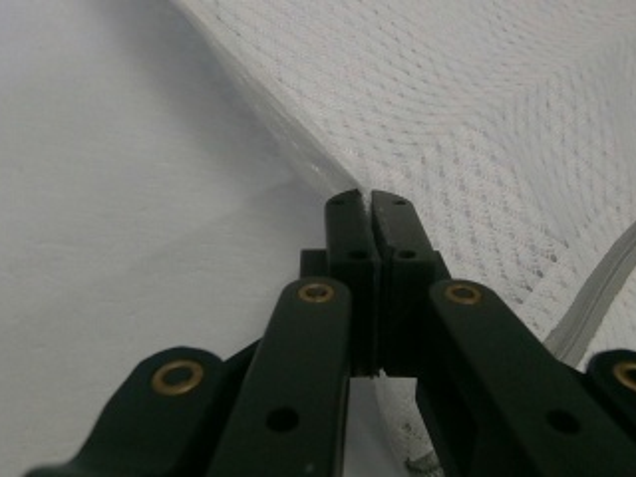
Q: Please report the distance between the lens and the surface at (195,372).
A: That's 62mm.
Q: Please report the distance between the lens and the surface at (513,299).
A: That's 130mm.
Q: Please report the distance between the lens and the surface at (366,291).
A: That's 83mm.
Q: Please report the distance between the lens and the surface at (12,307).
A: That's 99mm.
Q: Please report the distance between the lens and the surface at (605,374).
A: That's 59mm.
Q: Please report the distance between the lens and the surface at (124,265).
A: That's 108mm.
